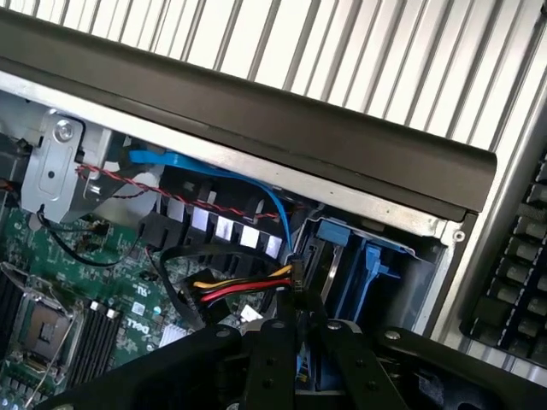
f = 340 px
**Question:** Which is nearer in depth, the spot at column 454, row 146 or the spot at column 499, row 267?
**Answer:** spot at column 454, row 146

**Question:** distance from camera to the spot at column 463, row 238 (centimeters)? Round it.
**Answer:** 15

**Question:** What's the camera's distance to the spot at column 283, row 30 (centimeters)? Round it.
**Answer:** 34

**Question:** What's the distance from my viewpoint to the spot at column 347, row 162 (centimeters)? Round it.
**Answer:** 16

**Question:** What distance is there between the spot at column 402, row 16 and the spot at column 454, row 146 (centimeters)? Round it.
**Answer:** 23

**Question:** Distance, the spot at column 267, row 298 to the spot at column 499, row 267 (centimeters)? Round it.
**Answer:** 20

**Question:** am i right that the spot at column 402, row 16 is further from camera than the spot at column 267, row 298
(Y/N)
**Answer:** Y.

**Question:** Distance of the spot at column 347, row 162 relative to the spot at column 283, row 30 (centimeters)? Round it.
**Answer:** 25

